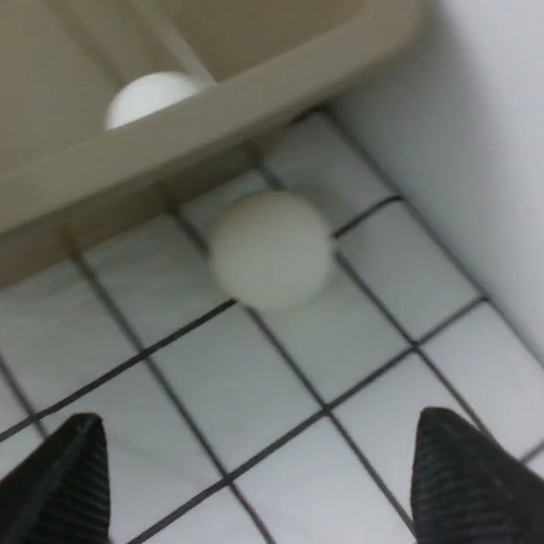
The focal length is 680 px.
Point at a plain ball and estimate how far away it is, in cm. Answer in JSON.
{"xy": [271, 242], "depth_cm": 24.4}
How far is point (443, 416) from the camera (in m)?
0.110
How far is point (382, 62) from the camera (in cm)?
17.7
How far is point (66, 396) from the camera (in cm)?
22.0
